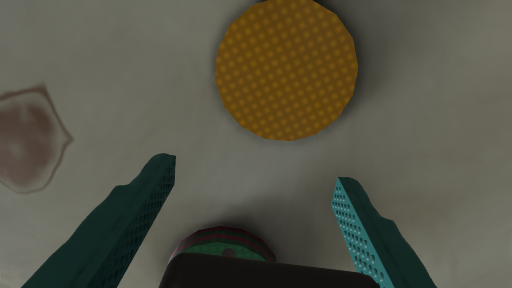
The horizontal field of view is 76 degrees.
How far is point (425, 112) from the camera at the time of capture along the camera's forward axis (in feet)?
0.717

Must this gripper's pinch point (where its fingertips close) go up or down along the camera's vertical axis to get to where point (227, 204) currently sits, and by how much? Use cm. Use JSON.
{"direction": "down", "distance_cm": 2.6}

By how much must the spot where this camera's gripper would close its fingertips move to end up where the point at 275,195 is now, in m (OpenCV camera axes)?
(0.015, 0.019, 0.074)

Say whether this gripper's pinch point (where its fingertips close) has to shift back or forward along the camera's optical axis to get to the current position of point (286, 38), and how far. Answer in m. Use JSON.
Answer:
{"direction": "forward", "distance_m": 0.032}

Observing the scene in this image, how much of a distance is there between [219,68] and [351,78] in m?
0.083

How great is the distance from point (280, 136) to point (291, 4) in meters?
0.082

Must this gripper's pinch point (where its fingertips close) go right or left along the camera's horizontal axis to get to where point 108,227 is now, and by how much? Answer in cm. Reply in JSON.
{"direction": "left", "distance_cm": 4.5}

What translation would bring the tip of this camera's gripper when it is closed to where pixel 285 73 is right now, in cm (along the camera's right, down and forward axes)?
(1.9, -6.3, 3.9)

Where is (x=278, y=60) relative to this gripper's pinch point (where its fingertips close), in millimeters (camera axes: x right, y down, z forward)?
(14, -70, 37)

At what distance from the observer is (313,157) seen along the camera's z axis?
23.1 centimetres

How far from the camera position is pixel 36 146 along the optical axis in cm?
23.2

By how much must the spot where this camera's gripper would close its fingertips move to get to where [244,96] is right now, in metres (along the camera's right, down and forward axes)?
(-0.007, -0.049, 0.045)

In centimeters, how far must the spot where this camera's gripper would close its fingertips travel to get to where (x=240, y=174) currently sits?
7.0

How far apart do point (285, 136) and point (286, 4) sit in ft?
0.268

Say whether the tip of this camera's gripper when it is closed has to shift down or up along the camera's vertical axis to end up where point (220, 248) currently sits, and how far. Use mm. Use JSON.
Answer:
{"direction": "down", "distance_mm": 56}

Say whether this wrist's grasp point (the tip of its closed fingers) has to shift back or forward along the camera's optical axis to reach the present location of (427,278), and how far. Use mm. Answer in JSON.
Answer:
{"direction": "back", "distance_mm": 68}

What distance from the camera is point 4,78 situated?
217 mm

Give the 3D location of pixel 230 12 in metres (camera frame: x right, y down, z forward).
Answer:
(-0.015, -0.080, 0.200)

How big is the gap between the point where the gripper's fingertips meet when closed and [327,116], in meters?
0.077

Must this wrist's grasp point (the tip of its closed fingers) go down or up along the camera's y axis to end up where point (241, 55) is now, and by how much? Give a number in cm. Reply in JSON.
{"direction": "up", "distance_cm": 7.3}
